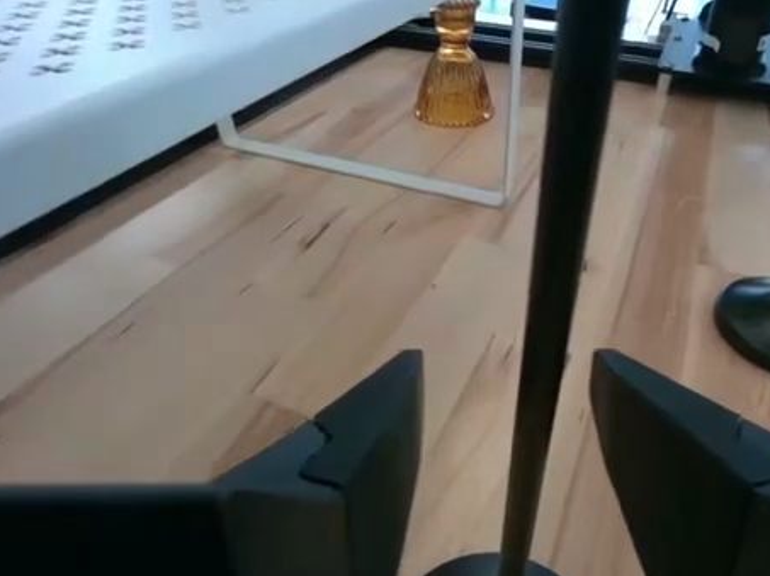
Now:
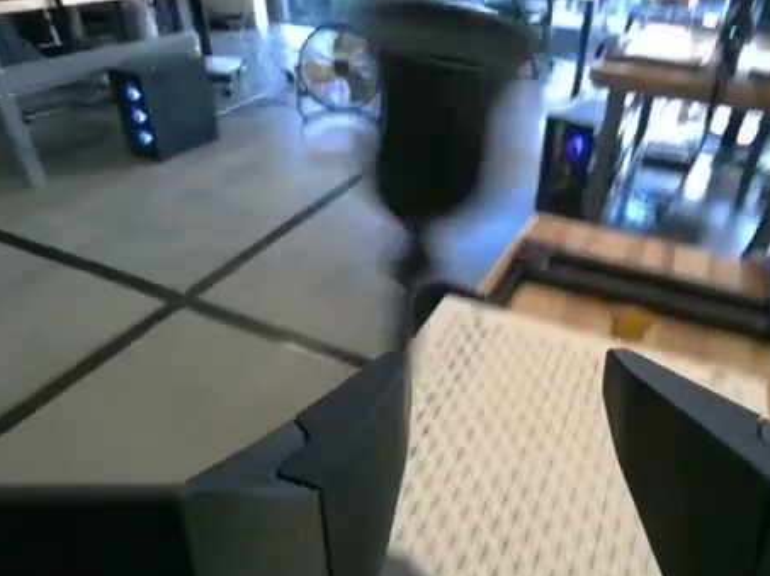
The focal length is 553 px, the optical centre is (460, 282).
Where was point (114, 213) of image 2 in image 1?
hidden
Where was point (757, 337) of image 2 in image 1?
[640, 81]
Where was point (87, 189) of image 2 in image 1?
hidden
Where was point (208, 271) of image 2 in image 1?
hidden
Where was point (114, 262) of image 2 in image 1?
hidden
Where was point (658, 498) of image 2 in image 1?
on the gripper
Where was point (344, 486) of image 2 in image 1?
on the gripper
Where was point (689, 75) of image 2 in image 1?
out of view
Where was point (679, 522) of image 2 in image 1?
on the gripper
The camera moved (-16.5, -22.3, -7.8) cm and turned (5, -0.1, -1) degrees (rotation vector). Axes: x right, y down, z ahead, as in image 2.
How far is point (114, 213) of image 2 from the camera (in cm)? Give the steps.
Match in image 1: hidden, so can't triangulate
Depth ≈ 272.9 cm
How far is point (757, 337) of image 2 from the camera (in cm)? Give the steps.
Match in image 1: (640, 81)
Lens distortion: small
Without the rotation = (640, 81) rotated by (-5, 0.1, 1) degrees = (639, 137)
Disparity in y = 137 - 337 = -200 px
Pixels from centre = 137 - 282 = -145 px
Depth = (focal length * move down - pixels from centre * move ahead) / disparity = (553 * (-22.3) - (-145) * (-7.8)) / (-200) = (-12331.9 - 1131) / (-200) = -13462.9 / (-200) = 67.3 cm
